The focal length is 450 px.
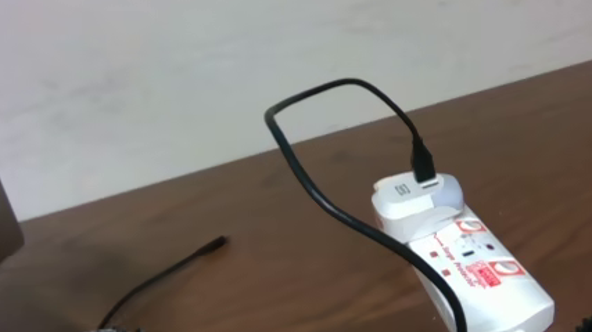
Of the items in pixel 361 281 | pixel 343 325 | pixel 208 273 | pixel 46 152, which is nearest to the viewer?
pixel 343 325

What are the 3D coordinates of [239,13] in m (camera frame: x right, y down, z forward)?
(-0.066, -0.182, 0.558)

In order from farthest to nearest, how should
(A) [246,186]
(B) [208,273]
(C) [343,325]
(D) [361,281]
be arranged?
(A) [246,186]
(B) [208,273]
(D) [361,281]
(C) [343,325]

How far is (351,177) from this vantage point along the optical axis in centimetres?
50.2

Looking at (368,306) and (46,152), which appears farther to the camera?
(46,152)

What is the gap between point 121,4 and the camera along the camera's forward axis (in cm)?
54.5

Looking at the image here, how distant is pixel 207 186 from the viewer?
0.581 m

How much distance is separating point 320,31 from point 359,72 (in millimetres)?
74

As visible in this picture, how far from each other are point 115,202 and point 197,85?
0.619ft

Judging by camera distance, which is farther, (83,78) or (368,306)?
(83,78)

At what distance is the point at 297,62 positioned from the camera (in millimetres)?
587

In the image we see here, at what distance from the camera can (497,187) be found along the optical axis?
0.410 metres

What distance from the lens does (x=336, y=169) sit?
20.78 inches

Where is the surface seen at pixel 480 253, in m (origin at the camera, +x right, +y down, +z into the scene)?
(0.130, 0.062, 0.302)

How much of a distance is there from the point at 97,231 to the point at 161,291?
17.9 cm

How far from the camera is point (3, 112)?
1.909ft

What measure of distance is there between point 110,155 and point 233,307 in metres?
0.339

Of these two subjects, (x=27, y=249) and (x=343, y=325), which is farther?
(x=27, y=249)

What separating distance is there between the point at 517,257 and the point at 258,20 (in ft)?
1.323

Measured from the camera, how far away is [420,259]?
183 mm

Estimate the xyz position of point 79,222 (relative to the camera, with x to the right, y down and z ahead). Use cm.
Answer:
(-26.6, 7.1, 58.5)

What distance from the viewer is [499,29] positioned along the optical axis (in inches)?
23.20

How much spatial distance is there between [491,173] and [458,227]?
0.424 ft
